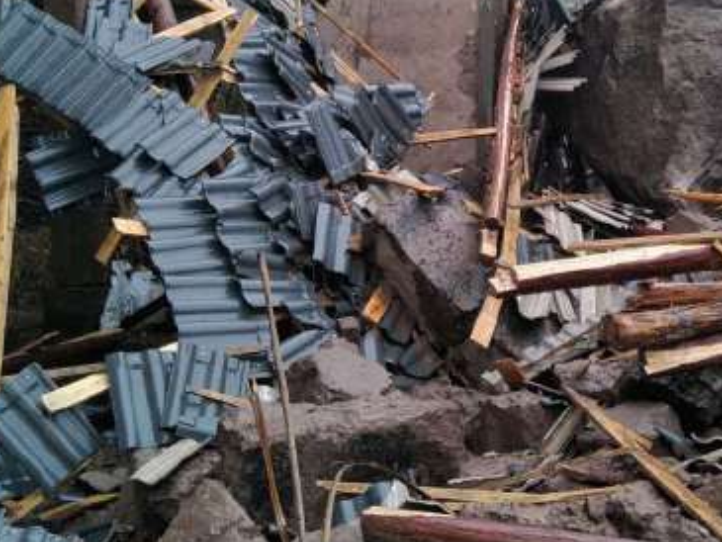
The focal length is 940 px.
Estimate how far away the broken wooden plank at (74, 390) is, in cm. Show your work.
Edges: (43, 407), (108, 379)
Physical size ≈ 35.5 cm
Size in the image = sqrt((108 - 43)^2 + (407 - 379)^2) = 71 px
Distance = focal length * physical size / size in the image = 940 * 35.5 / 71 = 470.0 cm
